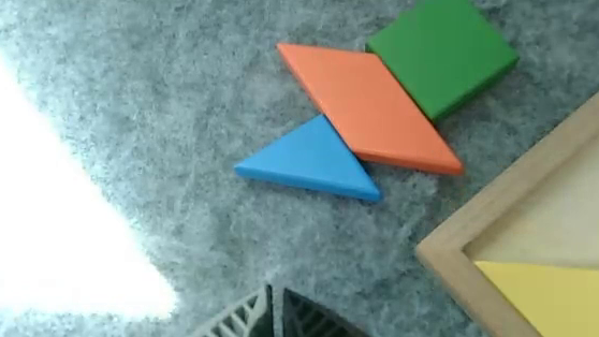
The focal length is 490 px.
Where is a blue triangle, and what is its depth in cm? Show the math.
Location: (309, 161)
Edges: (306, 189), (320, 115)
Span in the image = √((320 - 306)² + (189 - 115)²) = 75 px
True span ≈ 2.2 cm
Depth = focal length × true span / span in the image = 490 × 2.2 / 75 = 14.4 cm
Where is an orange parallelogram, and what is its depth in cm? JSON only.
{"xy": [368, 107], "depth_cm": 14.2}
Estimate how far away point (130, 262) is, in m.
0.142
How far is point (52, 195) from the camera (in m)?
0.147
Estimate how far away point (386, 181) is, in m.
0.145
